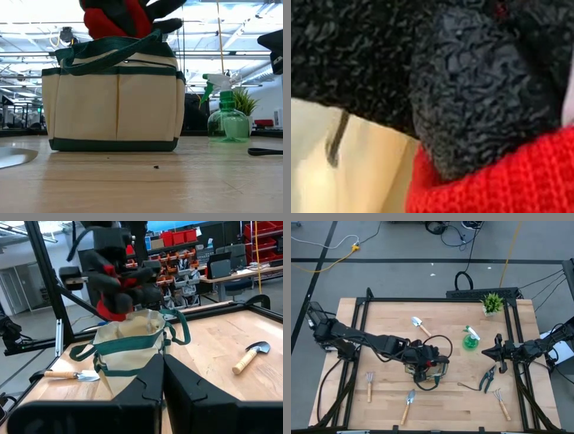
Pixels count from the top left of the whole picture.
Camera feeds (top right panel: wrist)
> The spot at x=370, y=79 to the red-and-black glove at x=510, y=93, how far?
1 in.
> Tell me the distance from the viewpoint to the red-and-black glove at x=510, y=93.
A: 6 in B: 3 in C: 12 in D: 27 in
B
> Tell me how far into the scene the spot at x=440, y=196 sits, measured from the camera.
A: 3 in B: 4 in
A
> Checking: how far is the spot at x=332, y=88 from my camera right now?
A: 21 in B: 6 in C: 3 in D: 11 in
C
